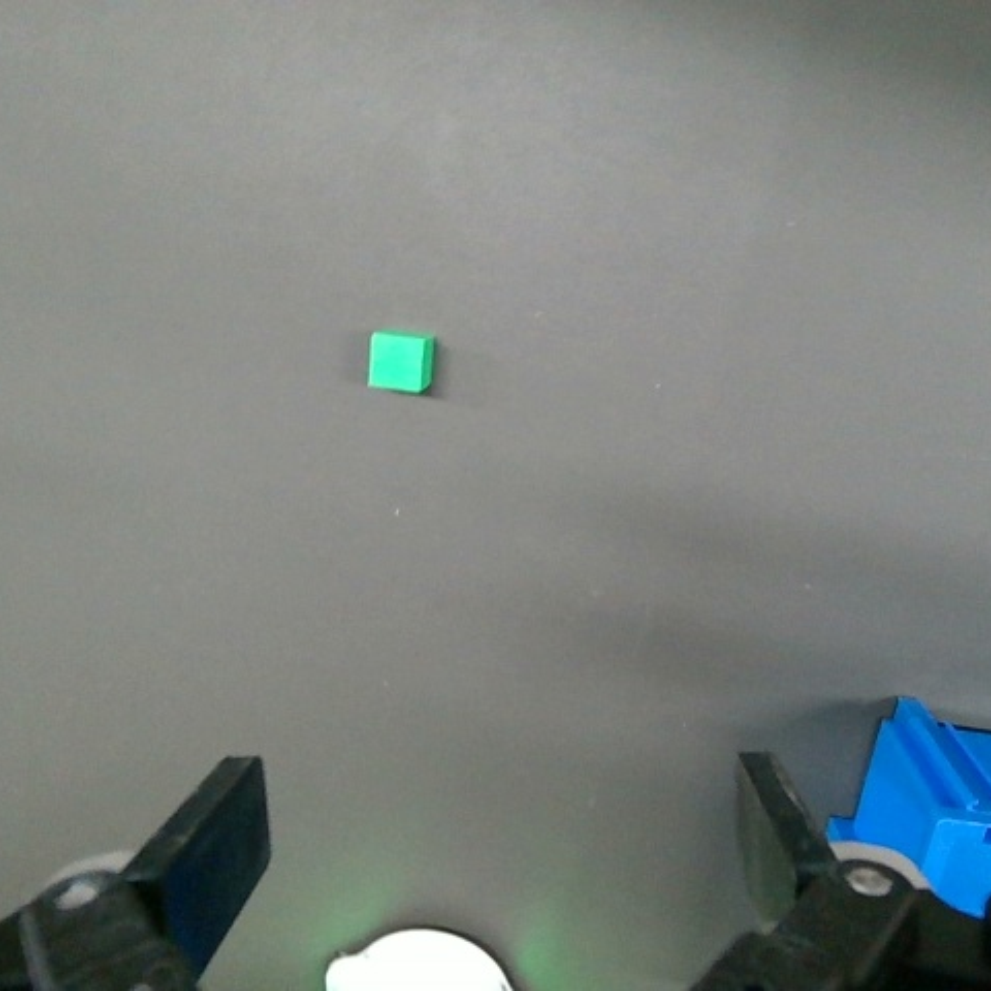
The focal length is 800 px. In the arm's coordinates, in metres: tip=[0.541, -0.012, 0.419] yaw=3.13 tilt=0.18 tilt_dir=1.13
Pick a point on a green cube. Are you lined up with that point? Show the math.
Green cube: pixel (403, 356)
Going straight down, the gripper lands at: (582, 444)
Offset right in the image: about -0.116 m
Offset up in the image: about 0.068 m
Image right, in the arm's axes = (cos(yaw), sin(yaw)) = (cos(3.13), sin(3.13)) = (-1.000, 0.012)
Image up, in the arm's axes = (-sin(yaw), cos(yaw)) = (-0.012, -1.000)
Move = offset right * image right + offset up * image up = -0.116 * (-1.000, 0.012) + 0.068 * (-0.012, -1.000) = (0.115, -0.069) m
Goal = tip + move = (0.541, -0.012) + (0.115, -0.069) = (0.656, -0.081) m
Length of the move = sqrt(0.115^2 + (-0.069)^2) = 0.134 m
Lined up (within 0.02 m)? 0.134 >= 0.02, so no
